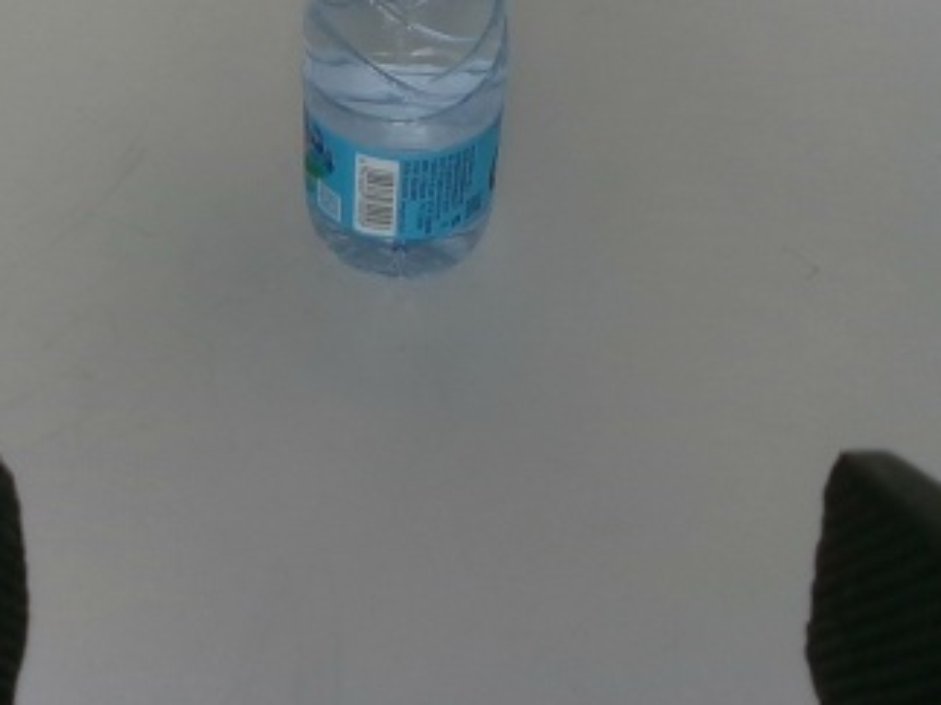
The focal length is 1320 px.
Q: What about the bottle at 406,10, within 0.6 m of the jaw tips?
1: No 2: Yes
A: 2
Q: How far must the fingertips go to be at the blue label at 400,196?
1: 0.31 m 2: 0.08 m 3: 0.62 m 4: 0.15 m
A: 1
